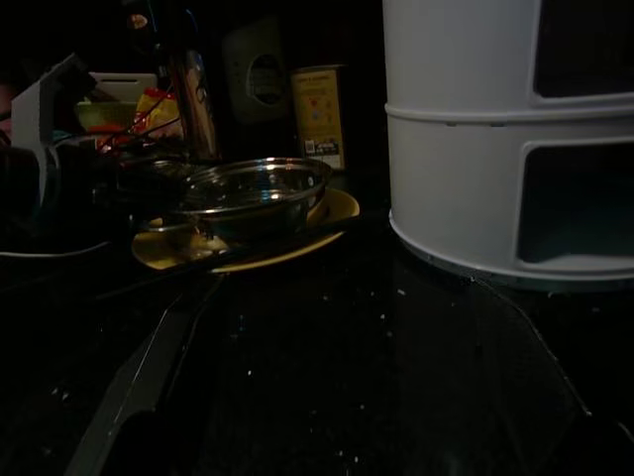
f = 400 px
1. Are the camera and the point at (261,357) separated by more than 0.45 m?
nope
